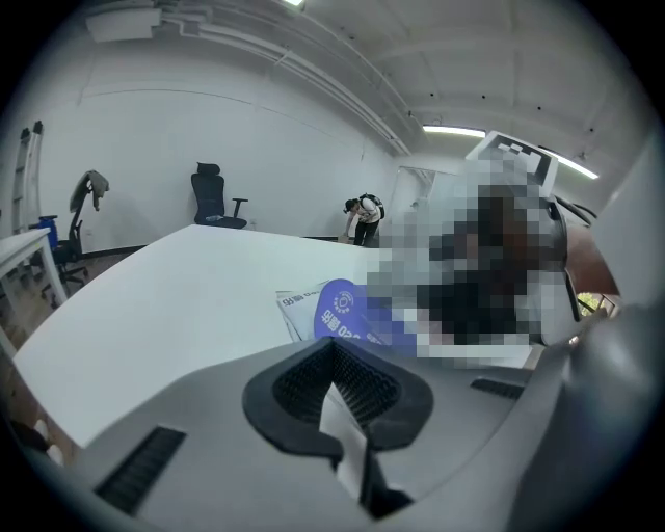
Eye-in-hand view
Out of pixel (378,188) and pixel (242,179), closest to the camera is pixel (242,179).
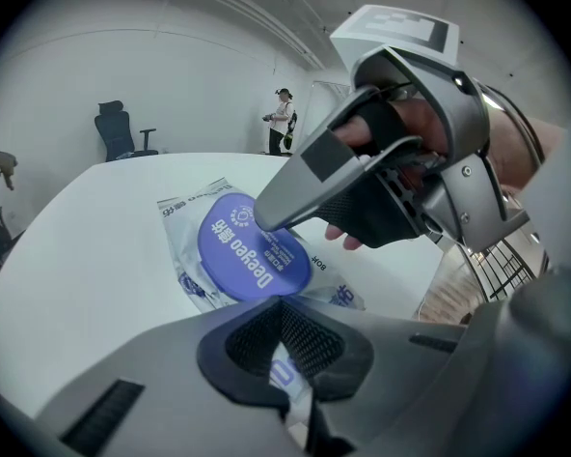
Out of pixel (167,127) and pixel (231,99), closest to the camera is pixel (167,127).
